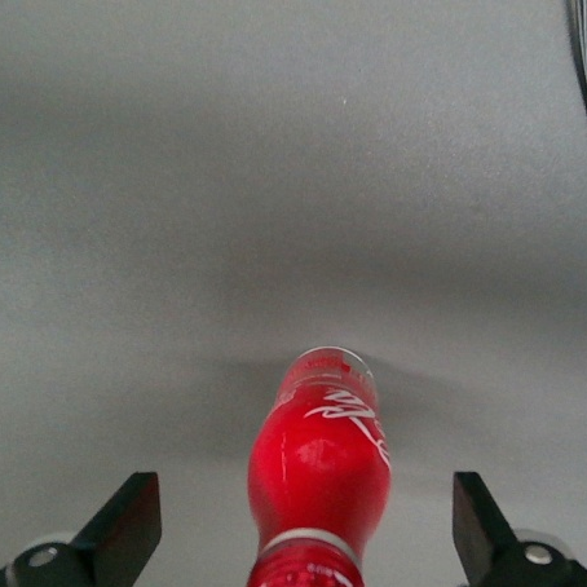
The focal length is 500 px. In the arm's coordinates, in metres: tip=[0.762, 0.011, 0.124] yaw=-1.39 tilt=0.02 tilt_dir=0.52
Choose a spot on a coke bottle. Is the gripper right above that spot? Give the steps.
Coke bottle: pixel (318, 466)
Spot straight below the gripper: (300, 481)
Gap right in the picture ≈ 0.006 m
Gap up in the picture ≈ 0.010 m
Picture right, in the arm's axes = (cos(yaw), sin(yaw)) = (cos(-1.39), sin(-1.39)) = (0.180, -0.984)
Picture up, in the arm's axes = (-sin(yaw), cos(yaw)) = (0.984, 0.180)
Move = gap right × picture right + gap up × picture up = 0.006 × (0.180, -0.984) + 0.010 × (0.984, 0.180) = (0.011, -0.004) m
Goal = tip + move = (0.762, 0.011) + (0.011, -0.004) = (0.773, 0.007) m
Length of the move = √(0.011² + (-0.004)²) = 0.012 m
Lined up (within 0.02 m)? 0.012 < 0.02, so yes
